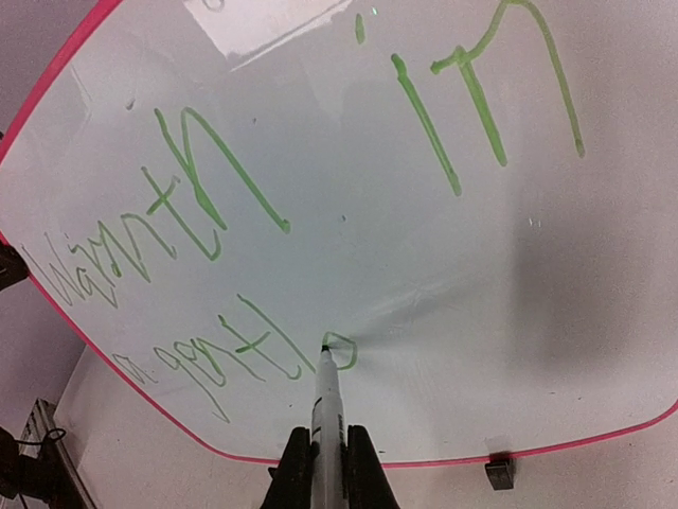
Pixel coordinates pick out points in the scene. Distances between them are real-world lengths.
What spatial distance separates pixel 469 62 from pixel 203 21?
7.5 cm

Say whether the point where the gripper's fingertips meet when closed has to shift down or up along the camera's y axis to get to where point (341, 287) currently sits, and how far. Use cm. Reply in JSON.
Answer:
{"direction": "up", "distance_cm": 3.9}

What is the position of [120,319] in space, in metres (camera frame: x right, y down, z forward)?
(-0.120, 0.036, 0.183)

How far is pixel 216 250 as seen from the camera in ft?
0.449

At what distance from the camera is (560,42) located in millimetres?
72

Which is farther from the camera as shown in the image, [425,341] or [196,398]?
[196,398]

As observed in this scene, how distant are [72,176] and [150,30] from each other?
3.07 inches

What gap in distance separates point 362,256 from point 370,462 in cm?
7.0

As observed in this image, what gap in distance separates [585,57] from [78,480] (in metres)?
0.638

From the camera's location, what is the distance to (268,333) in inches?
6.29

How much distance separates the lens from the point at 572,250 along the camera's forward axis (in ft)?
0.347

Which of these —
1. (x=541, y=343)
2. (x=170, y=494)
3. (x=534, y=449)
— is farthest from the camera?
(x=170, y=494)

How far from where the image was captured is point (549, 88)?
8.0cm

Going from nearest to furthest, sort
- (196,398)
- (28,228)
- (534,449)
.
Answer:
(28,228) → (534,449) → (196,398)

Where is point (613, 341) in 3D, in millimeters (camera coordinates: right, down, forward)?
(123, 38, 123)

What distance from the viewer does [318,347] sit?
158mm

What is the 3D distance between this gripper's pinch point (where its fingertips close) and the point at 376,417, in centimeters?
9.9

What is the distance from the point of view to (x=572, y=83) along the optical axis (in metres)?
0.077

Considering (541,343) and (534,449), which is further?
(534,449)

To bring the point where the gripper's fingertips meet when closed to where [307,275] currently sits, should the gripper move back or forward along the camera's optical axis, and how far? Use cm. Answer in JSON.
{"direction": "forward", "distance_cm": 4.1}

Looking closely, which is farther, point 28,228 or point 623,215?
point 28,228

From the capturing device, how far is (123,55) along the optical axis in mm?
95

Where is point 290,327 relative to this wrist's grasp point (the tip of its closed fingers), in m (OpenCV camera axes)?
(-0.020, -0.021, 0.060)

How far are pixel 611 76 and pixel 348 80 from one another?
0.249ft

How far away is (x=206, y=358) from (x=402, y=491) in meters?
0.163

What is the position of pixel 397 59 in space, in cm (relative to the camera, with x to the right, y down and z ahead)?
(1.7, -5.1, 8.5)

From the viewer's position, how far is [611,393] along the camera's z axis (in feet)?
0.466
